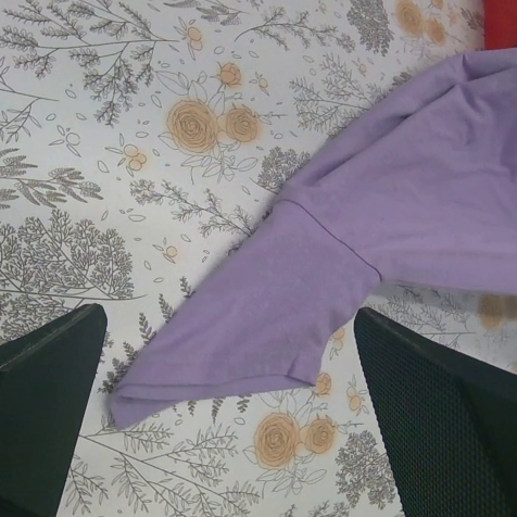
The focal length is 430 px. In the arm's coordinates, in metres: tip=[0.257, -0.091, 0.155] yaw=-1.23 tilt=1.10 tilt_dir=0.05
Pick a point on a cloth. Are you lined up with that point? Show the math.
Cloth: pixel (452, 187)
Going straight down, the gripper lands at: (121, 320)
Gap right in the image ≈ 0.295 m
Gap up in the image ≈ 0.126 m
Image right, in the arm's axes = (cos(yaw), sin(yaw)) = (cos(-1.23), sin(-1.23)) = (0.334, -0.942)
Image up, in the arm's axes = (-sin(yaw), cos(yaw)) = (0.942, 0.334)
Move = gap right × image right + gap up × image up = 0.295 × (0.334, -0.942) + 0.126 × (0.942, 0.334) = (0.217, -0.236) m
Goal = tip + move = (0.257, -0.091) + (0.217, -0.236) = (0.474, -0.327) m
Length of the move = √(0.217² + (-0.236)²) = 0.321 m
Lined up (within 0.02 m)? 0.321 ≥ 0.02, so no
